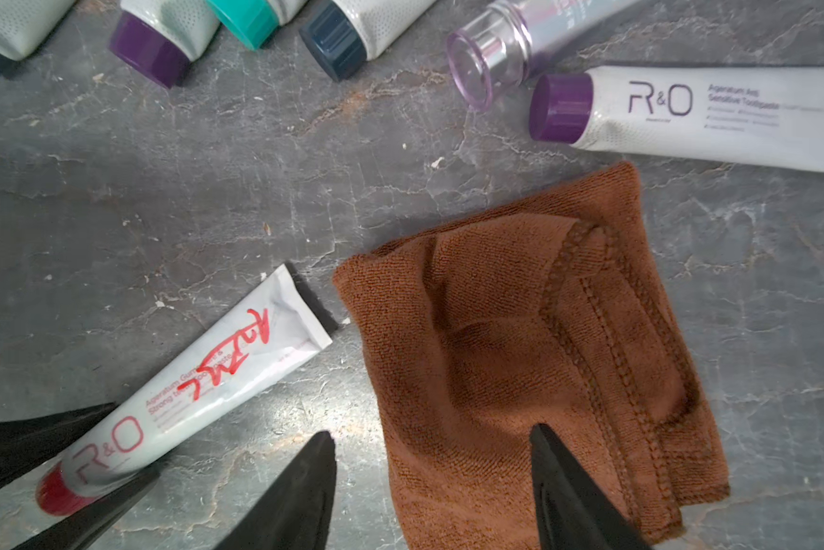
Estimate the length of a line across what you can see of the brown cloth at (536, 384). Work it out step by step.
True size: about 13.6 cm
Edges: (383, 432), (682, 339)
Size in pixels = sqrt((682 - 383)^2 + (432 - 339)^2) = 313 px
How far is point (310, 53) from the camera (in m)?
0.178
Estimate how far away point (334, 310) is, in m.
0.179
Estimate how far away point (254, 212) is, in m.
0.181
